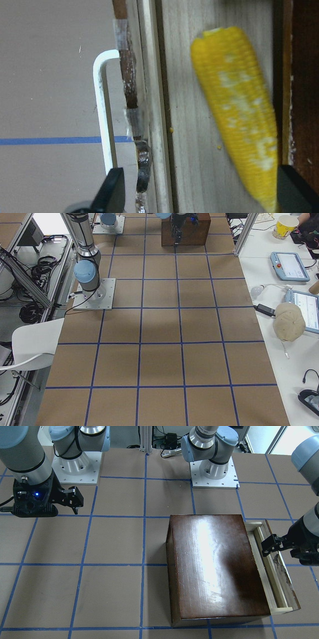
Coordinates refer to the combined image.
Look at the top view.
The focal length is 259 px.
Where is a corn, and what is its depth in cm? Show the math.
Pixel: (238, 112)
Opposite edges: (219, 130), (273, 108)
Size in the image = √((273 - 219)² + (130 - 108)²) = 58 px
Real size ≈ 4.9 cm
Depth = focal length × real size / size in the image = 259 × 4.9 / 58 = 21.9 cm
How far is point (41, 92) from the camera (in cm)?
37.5
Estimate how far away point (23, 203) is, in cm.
40.2
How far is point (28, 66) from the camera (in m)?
0.369
